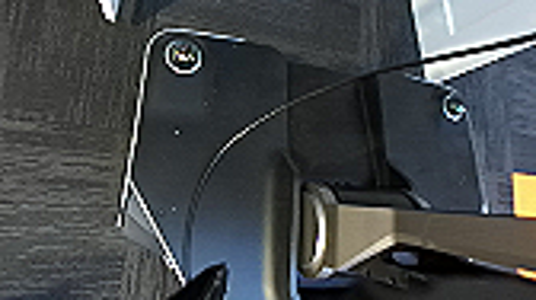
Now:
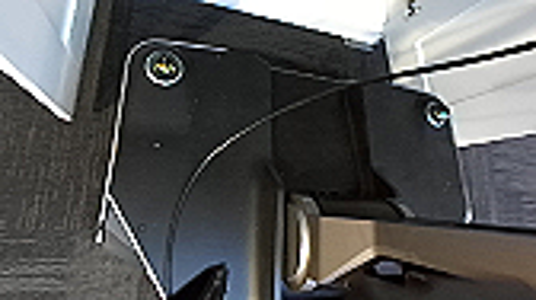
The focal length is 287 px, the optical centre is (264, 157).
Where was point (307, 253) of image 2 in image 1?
[323, 241]
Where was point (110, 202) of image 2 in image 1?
[130, 183]
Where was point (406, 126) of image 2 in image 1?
[422, 118]
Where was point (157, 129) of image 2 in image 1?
[177, 116]
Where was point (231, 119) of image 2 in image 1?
[248, 108]
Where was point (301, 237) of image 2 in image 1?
[317, 225]
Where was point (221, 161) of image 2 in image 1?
[239, 148]
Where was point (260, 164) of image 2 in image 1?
[276, 153]
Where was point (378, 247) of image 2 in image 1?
[397, 234]
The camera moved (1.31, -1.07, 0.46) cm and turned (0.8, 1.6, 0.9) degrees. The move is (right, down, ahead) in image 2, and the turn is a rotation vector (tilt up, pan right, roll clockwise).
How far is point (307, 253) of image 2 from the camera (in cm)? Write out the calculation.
Match in image 1: (323, 241)
Lens distortion: small
Corrected for the turn = (323, 241) rotated by (-0.8, -1.6, -0.9) degrees = (316, 244)
Shift in x = 316 - 307 = 9 px, too small to triangulate
Estimated depth ≈ 33.8 cm
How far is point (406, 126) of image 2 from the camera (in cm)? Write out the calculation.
Match in image 1: (422, 118)
Lens distortion: small
Corrected for the turn = (422, 118) rotated by (-0.8, -1.6, -0.9) degrees = (411, 120)
Shift in y = 120 - 126 = -6 px, too small to triangulate
Estimated depth ≈ 56.9 cm
